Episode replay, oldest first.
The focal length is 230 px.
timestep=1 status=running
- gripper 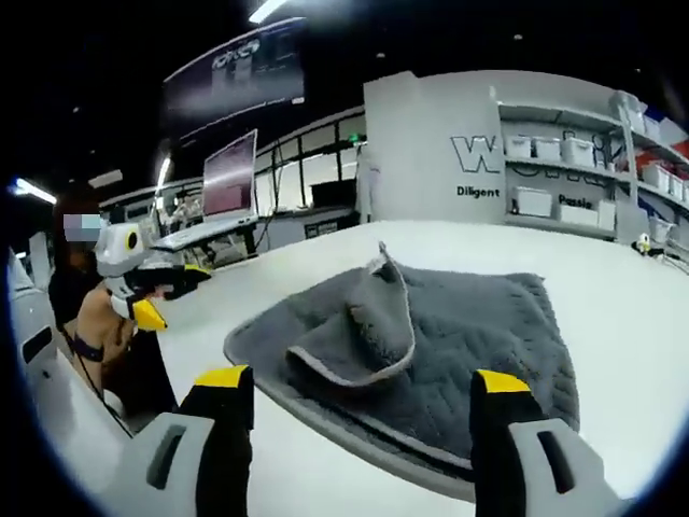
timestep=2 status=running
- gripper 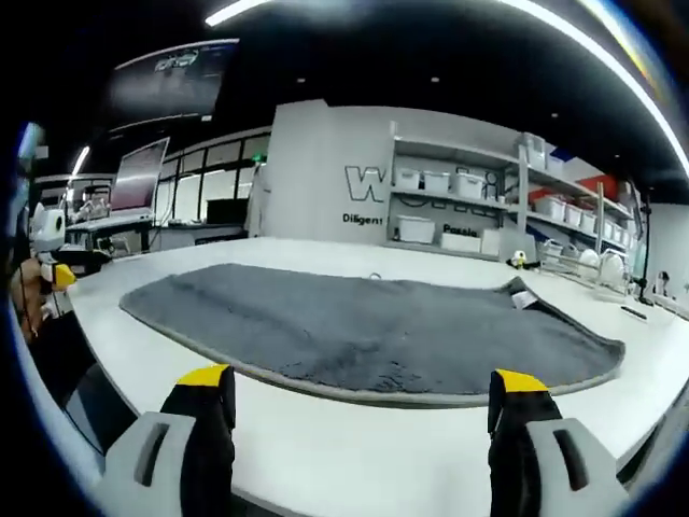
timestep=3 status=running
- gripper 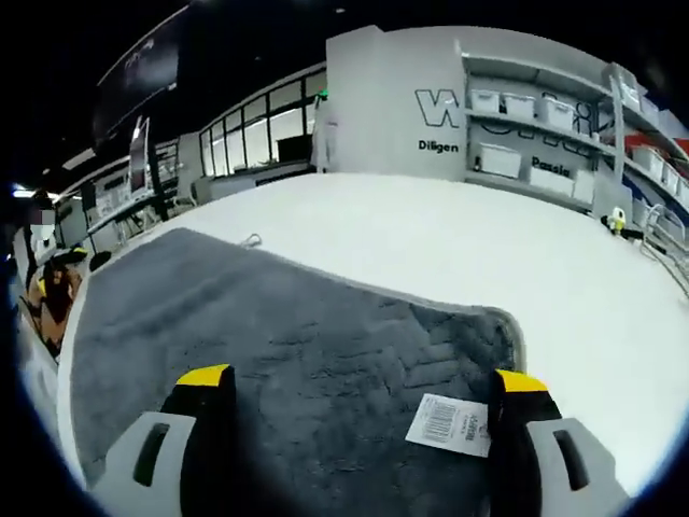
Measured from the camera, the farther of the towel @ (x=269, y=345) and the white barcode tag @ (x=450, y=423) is the towel.
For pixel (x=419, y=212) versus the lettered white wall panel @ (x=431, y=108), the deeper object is the lettered white wall panel @ (x=431, y=108).
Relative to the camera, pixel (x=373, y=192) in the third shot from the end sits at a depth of 111.2 inches.
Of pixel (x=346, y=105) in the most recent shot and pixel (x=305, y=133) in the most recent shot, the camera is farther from pixel (x=305, y=133) in the most recent shot.
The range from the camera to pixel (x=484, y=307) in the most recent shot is 6.5 inches.
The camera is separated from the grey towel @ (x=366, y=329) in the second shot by 9.6 inches.
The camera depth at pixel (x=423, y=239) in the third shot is 12.3 inches.
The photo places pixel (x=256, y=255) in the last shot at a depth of 10.8 inches.
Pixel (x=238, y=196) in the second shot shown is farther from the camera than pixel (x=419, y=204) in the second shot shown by 36.0 inches.
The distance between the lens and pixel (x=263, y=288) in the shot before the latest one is 13.7 inches.
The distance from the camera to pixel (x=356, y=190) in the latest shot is 25.6 inches.
